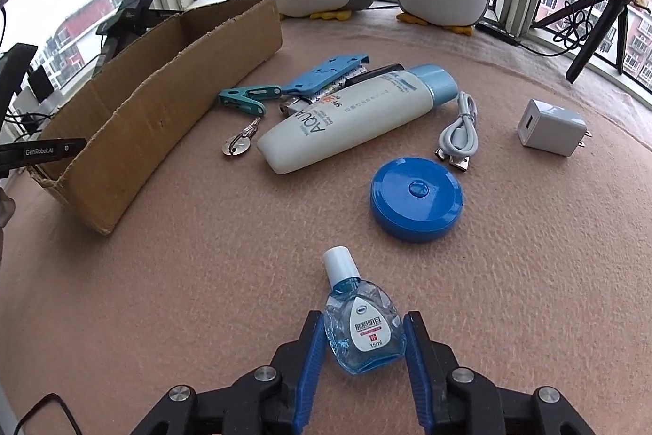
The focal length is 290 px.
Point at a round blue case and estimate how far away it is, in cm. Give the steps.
Location: (416, 199)
Endpoints: (369, 200), (463, 200)
Size in pixels = 463 − 369 = 94 px
Actual size ≈ 4.9 cm
Depth = focal length × actual size ÷ size in pixels = 290 × 4.9 ÷ 94 = 15.1 cm
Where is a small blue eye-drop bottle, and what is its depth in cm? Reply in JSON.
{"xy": [362, 328], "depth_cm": 10.8}
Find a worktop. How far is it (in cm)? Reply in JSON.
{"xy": [574, 271], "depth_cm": 14.1}
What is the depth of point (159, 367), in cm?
11.3
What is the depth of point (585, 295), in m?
0.134
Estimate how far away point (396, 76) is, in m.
0.174
